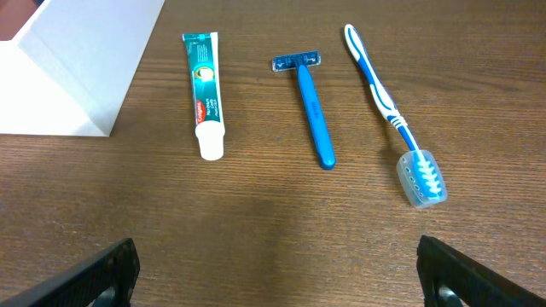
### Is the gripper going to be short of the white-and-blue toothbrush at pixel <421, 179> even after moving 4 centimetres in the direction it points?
yes

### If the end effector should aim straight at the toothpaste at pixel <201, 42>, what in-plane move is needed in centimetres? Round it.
That's 7 centimetres left and 6 centimetres up.

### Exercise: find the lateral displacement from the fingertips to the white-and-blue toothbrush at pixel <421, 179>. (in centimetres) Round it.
Maybe 9 centimetres right.

